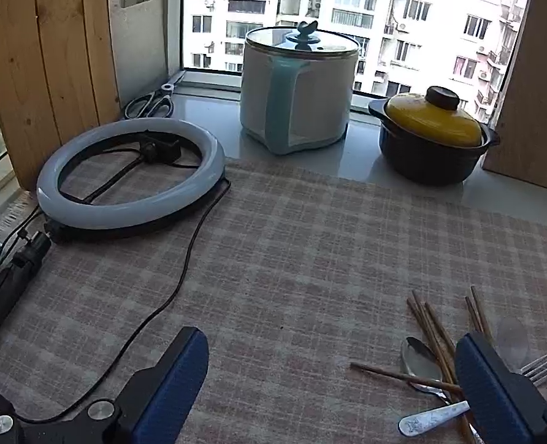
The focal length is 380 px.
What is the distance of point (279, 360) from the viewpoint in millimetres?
292

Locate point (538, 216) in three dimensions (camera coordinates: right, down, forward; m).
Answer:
(0.394, -0.011, 0.465)

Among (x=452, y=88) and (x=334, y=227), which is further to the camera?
(x=452, y=88)

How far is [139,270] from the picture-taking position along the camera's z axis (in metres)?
0.358

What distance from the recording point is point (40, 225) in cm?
39.3

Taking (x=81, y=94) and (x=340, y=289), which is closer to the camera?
(x=340, y=289)

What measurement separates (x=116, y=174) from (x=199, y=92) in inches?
11.98

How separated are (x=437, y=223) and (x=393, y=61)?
0.358 m

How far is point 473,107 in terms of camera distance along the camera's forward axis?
62.7 centimetres

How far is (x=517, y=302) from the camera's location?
338mm

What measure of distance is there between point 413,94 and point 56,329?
1.744 ft

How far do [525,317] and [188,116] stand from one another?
22.76 inches

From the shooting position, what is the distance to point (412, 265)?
0.379m

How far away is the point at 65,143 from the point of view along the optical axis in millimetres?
493

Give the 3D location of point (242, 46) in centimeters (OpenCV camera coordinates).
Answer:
(-6.9, -34.3, 68.6)

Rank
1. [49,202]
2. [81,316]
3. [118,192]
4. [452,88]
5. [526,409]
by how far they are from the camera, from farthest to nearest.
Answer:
[452,88], [118,192], [49,202], [81,316], [526,409]

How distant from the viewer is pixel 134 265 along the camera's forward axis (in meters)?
0.362

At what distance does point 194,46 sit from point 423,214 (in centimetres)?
56.3

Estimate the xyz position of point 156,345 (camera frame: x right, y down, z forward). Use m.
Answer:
(-0.101, 0.102, 0.296)

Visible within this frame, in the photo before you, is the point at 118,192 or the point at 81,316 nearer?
the point at 81,316

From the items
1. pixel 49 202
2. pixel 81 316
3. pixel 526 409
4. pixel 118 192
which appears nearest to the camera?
pixel 526 409

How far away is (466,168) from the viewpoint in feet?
1.565

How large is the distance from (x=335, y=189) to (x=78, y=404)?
0.379m
